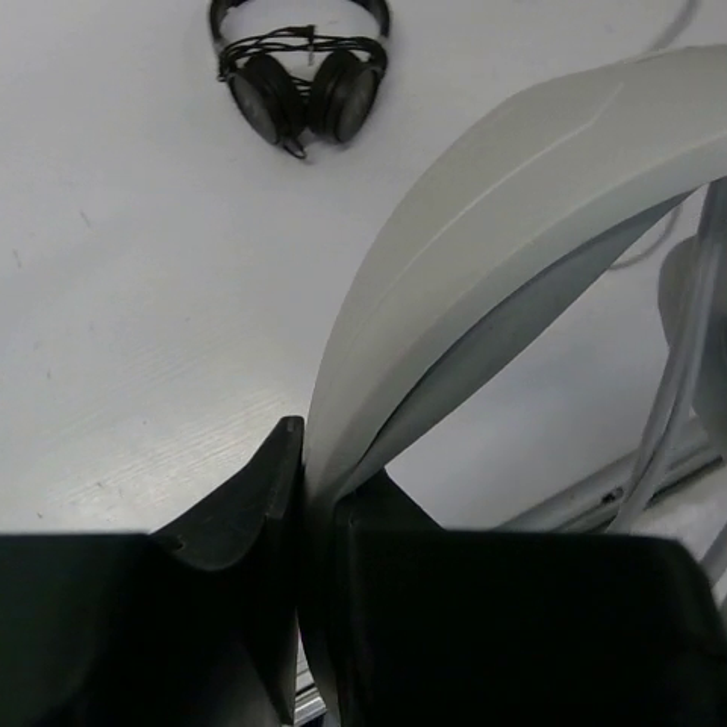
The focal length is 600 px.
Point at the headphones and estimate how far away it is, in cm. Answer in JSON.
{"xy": [277, 102], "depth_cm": 45.5}
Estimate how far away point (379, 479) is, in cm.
10.0
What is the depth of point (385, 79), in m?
0.521
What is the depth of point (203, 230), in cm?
49.8
